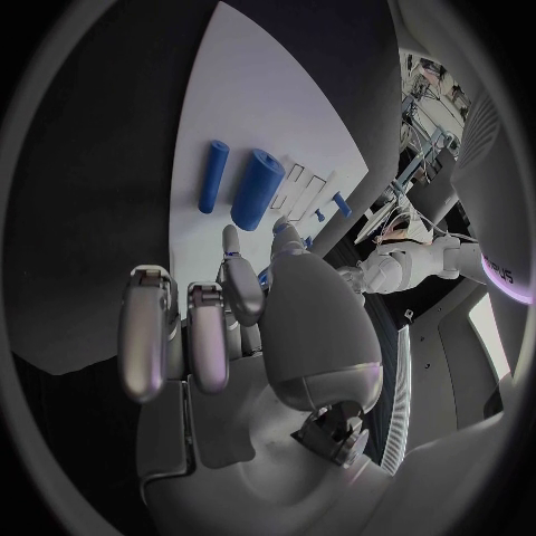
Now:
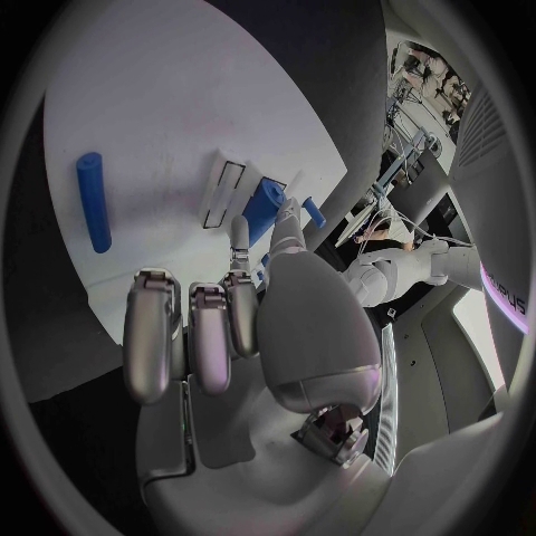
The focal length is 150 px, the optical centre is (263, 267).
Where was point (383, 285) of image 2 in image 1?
[399, 273]
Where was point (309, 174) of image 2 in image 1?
[339, 174]
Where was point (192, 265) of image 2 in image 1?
[250, 239]
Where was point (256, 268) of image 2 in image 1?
hidden
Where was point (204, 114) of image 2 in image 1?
[285, 131]
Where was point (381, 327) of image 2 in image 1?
[397, 328]
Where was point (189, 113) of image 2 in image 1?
[277, 129]
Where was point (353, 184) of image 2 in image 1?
[373, 182]
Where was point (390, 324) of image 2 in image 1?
[407, 326]
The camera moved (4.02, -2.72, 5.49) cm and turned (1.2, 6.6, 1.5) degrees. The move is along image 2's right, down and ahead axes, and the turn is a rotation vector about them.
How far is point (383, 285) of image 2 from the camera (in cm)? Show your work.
In image 1: (399, 273)
Lens distortion: too large to triangulate
Depth ~ 28.4 cm
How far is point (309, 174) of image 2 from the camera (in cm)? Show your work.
In image 1: (339, 174)
Lens distortion: too large to triangulate
Depth ~ 19.6 cm
